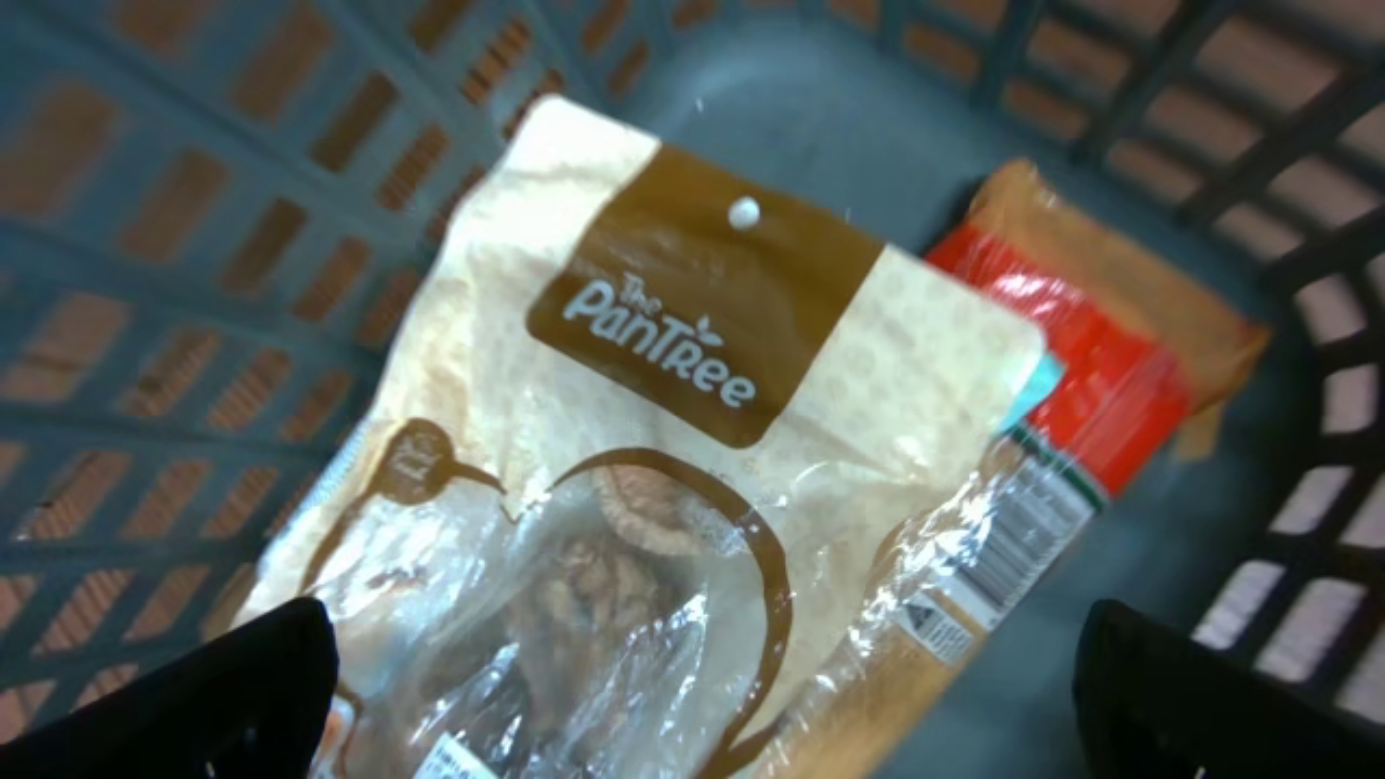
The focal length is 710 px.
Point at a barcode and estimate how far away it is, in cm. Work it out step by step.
Location: (1041, 509)
Opposite edges: (958, 604), (1067, 478)
Span in the image = √((1067 - 958)² + (604 - 478)²) = 167 px
Real span ≈ 4.6 cm
Distance from the camera = focal length × real span / span in the image = 710 × 4.6 / 167 = 19.6 cm
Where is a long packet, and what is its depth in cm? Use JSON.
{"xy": [700, 388], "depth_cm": 17.2}
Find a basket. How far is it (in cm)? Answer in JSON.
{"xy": [252, 141], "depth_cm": 14.7}
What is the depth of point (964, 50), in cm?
21.4
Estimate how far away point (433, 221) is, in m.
0.202
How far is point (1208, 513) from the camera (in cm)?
20.2
